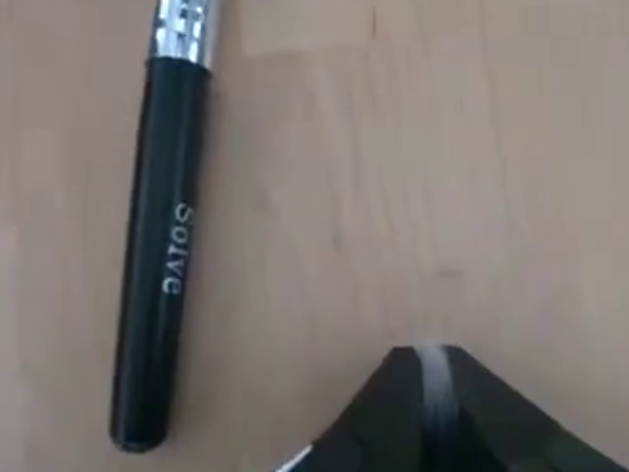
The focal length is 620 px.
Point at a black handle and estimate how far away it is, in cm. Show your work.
Position in the image: (169, 123)
Edges: (138, 452), (178, 60)
Size in the image = √((178 − 138)² + (452 − 60)²) = 394 px
Actual size ≈ 6.8 cm
Distance = focal length × actual size / size in the image = 620 × 6.8 / 394 = 10.7 cm
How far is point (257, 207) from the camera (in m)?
0.116
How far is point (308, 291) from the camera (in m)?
0.113
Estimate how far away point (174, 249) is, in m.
0.106
